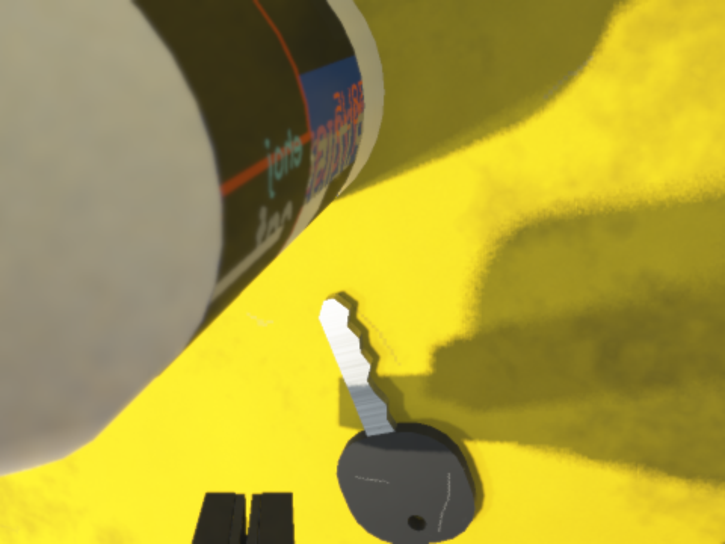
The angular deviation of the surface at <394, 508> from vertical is 90 degrees.
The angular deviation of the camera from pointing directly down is 25 degrees.
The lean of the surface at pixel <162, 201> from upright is 0 degrees.
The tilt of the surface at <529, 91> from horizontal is 0 degrees.
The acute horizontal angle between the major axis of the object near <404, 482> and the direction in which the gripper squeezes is 68 degrees.
